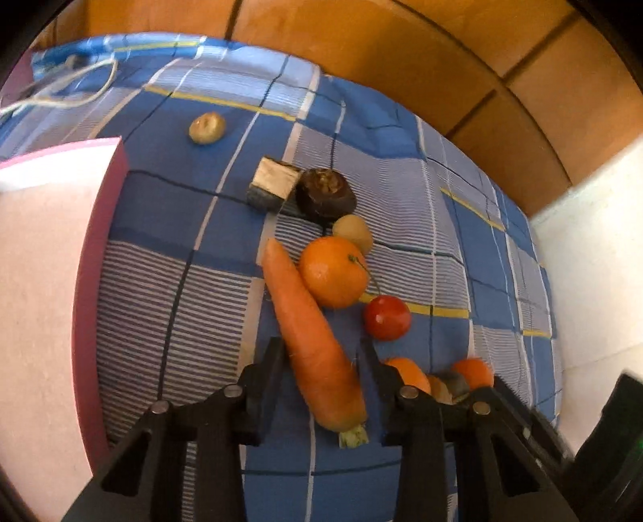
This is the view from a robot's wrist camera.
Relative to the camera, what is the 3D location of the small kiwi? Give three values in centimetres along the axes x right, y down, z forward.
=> (2.2, -2.9, 14.9)
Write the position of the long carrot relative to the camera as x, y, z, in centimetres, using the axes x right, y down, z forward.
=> (-0.4, 2.5, 11.4)
